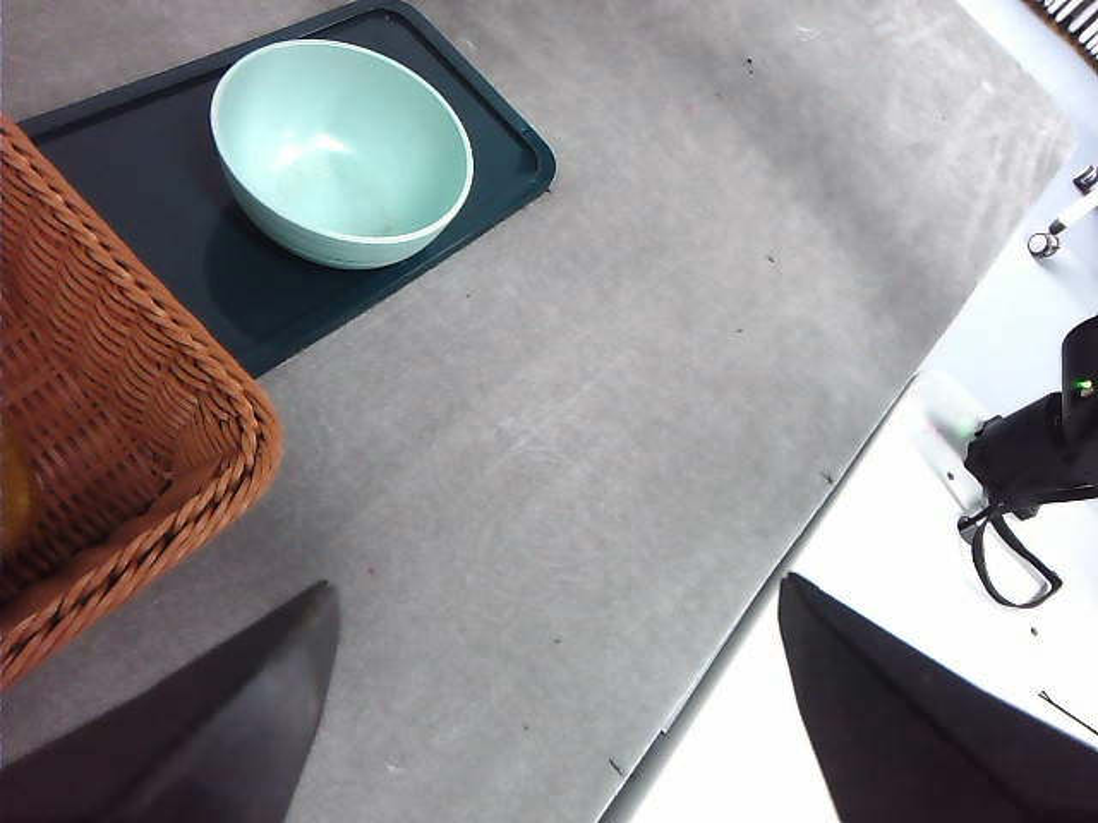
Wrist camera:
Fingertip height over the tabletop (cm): 23.5
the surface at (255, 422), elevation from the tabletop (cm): 6.3
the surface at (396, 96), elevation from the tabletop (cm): 4.8
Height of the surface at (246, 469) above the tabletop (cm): 6.3
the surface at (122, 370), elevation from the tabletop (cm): 3.1
